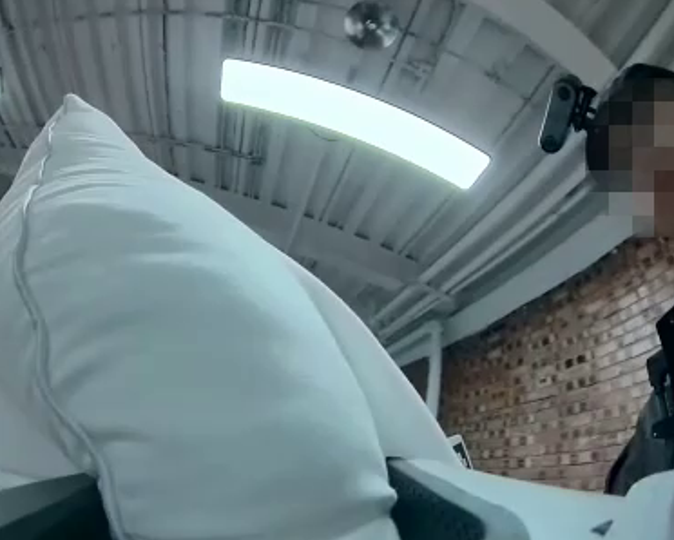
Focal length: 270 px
Query: camera to the surface at (321, 241) distance pls
Answer in a sentence.
Result: The distance between the lens and the surface at (321, 241) is 7.6ft.
Query: Looking at this photo, what's the depth of the surface at (118, 91)? Answer in a sentence.
Result: The surface at (118, 91) has a depth from the camera of 5.1ft.
Query: At what distance from the camera does the surface at (471, 192) appear? Answer in a sentence.
Result: The z-distance from the camera to the surface at (471, 192) is 6.5ft.
Query: The surface at (231, 187) further away than the surface at (502, 366)? Answer yes or no.
Result: Yes
Query: Between the surface at (519, 316) and the surface at (448, 390), which is nearer the lens? Answer in a sentence.
Result: In the depth comparison of the surface at (448, 390) and the surface at (519, 316), the closer one is the surface at (519, 316).
Query: For the log: distance between the surface at (231, 187) and the surface at (118, 91)? Answer in a sentence.
Result: The straight-line distance between the surface at (231, 187) and the surface at (118, 91) is 4.0ft.
Query: Judging from the image, how far is the surface at (502, 366) from the surface at (519, 316)? Answer in a sentence.
Result: As the crow flies, the surface at (502, 366) to the surface at (519, 316) is 1.2ft.
